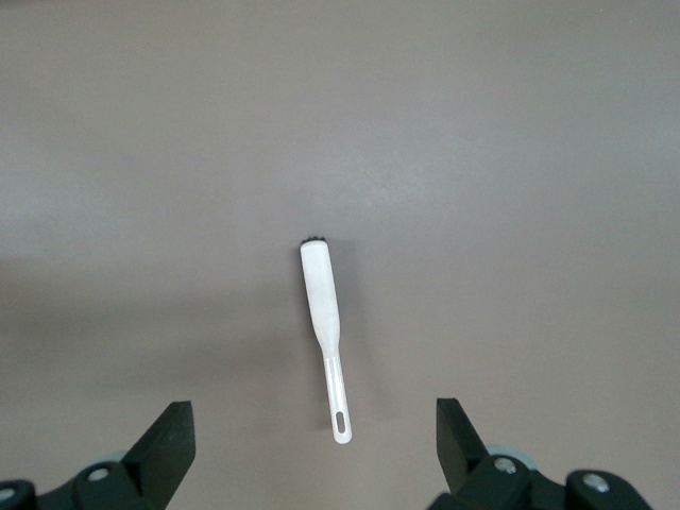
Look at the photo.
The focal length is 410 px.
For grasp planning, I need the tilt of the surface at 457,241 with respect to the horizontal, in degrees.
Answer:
0°.
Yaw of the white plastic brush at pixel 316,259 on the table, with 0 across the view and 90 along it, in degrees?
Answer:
81°.
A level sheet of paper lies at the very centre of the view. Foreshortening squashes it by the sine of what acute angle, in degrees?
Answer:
85°.
